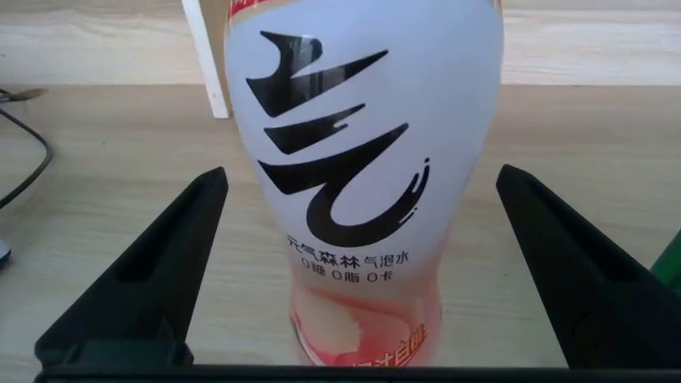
Query: What's the z-distance of the pink bottle at (362, 192) from the camera?
Result: The pink bottle at (362, 192) sits about 7.3 cm away.
Query: From where the camera sits, does pixel (332, 257) lie nearer than pixel (315, 117)?
Result: Nope.
Query: Could you estimate how far pixel (643, 189) is from the camera?
Result: 23.4 cm, roughly.
Query: By what amount is pixel (418, 313) deeper than pixel (115, 328)?
Result: Looks like 4.9 cm.
Query: How far off is pixel (525, 159) from whoever took this picture?
Result: Roughly 26.5 cm from the viewpoint.
Query: what is distance of pixel (374, 328) to the camera
Result: That's 11.0 cm.
Query: what is distance between pixel (315, 117) and the pink bottle at (362, 192)
Result: Around 1.9 cm, point to point.
Query: Next, the distance between pixel (418, 313) and pixel (115, 328).
Result: 8.5 cm or so.
